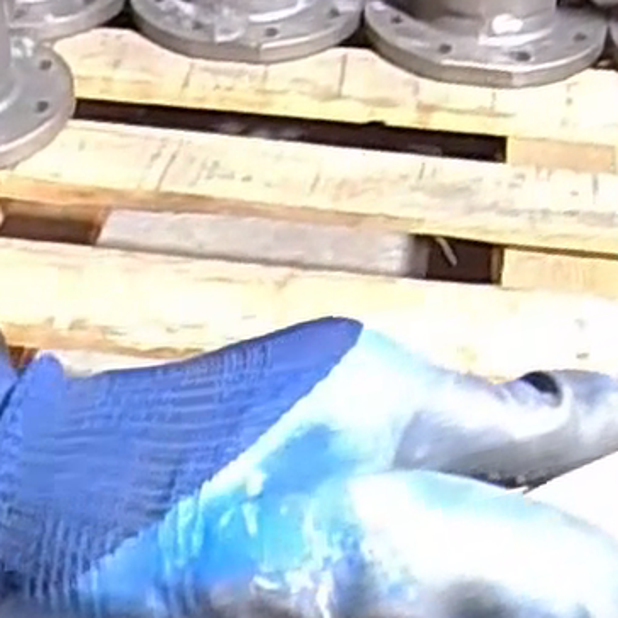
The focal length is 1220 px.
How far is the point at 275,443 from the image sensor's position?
0.713 feet

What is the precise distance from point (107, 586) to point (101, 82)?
75.8 centimetres

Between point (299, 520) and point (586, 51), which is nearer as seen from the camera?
point (299, 520)

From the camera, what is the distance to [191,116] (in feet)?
2.945

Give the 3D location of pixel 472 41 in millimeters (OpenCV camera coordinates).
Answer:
(125, -204, 923)

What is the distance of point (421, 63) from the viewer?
91.6 centimetres

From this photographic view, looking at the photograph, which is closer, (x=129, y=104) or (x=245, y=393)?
(x=245, y=393)

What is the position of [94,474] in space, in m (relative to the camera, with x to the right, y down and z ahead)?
(-0.038, 0.029, 0.216)

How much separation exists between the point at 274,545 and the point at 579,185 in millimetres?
660

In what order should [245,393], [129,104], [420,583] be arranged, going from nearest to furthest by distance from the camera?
[420,583] < [245,393] < [129,104]

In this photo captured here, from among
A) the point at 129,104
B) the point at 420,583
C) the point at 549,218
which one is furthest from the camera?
the point at 129,104

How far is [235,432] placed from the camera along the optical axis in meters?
0.219

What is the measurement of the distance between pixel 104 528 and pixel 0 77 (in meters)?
0.690

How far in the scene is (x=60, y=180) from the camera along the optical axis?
32.37 inches

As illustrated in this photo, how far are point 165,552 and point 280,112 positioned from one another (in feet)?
2.391

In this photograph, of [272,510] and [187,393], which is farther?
[187,393]

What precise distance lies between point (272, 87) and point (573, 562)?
741mm

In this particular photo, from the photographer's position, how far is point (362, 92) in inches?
35.85

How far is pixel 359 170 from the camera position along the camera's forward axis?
825 millimetres

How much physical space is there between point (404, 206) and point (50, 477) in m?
0.611

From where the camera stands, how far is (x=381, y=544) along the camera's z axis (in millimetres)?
204

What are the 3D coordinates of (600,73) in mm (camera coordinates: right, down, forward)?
(218, -176, 909)

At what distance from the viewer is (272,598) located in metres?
0.206
